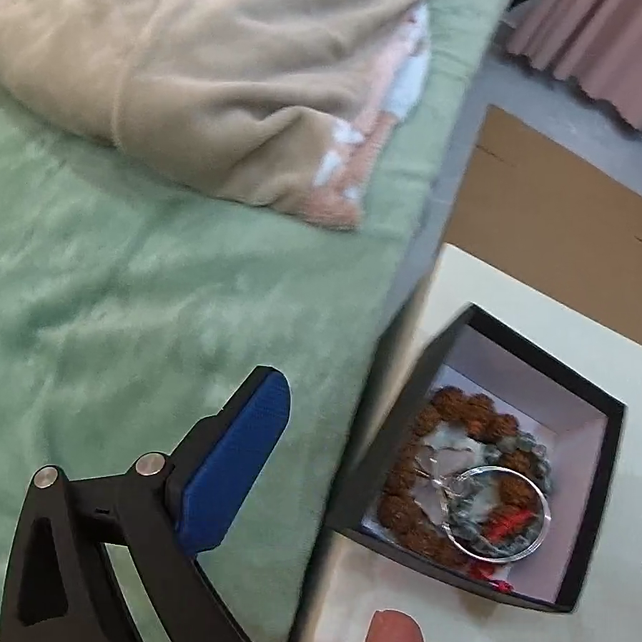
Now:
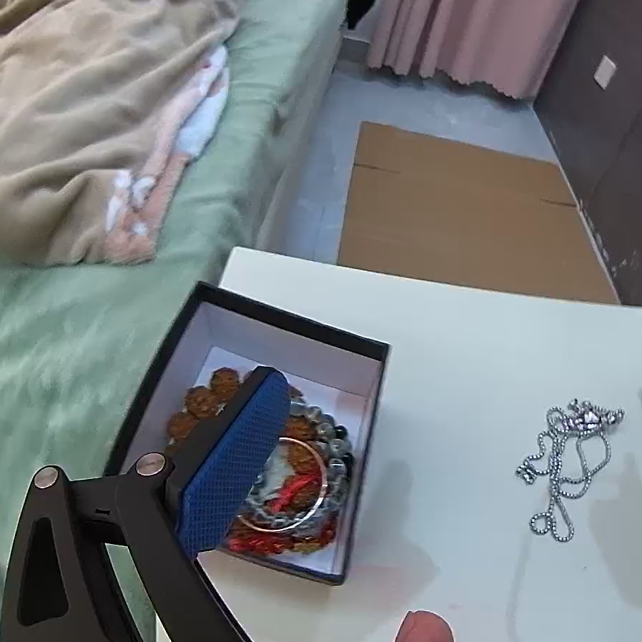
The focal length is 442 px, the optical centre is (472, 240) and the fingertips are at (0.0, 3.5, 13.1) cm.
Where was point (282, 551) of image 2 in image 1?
[488, 577]
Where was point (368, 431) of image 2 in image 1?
[600, 481]
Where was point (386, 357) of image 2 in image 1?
[622, 416]
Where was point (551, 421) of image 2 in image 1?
out of view
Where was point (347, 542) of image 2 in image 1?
[581, 580]
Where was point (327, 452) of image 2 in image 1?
[543, 488]
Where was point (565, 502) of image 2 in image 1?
out of view
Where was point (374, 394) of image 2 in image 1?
[611, 449]
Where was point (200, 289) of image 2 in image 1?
[473, 312]
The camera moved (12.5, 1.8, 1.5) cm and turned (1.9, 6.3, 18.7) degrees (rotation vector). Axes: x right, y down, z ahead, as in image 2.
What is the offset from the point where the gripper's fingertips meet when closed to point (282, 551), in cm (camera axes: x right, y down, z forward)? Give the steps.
In image 1: (488, 577)
Lens distortion: too large to triangulate
Estimated depth ≈ 15.2 cm
Right of the camera ≈ -8.8 cm
Down from the camera ≈ 14.3 cm
Offset = (right, down, depth) - fingertips = (-8.8, 14.3, 15.2) - (0.0, 3.5, 13.1) = (-8.8, 10.8, 2.1) cm
Between the fingers? no
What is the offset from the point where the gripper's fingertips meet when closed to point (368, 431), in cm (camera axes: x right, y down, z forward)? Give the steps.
In image 1: (600, 481)
Lens distortion: too large to triangulate
Estimated depth ≈ 17.6 cm
Right of the camera ≈ -4.5 cm
Down from the camera ≈ 8.3 cm
Offset = (right, down, depth) - fingertips = (-4.5, 8.3, 17.6) - (0.0, 3.5, 13.1) = (-4.5, 4.8, 4.5) cm
Between the fingers? no
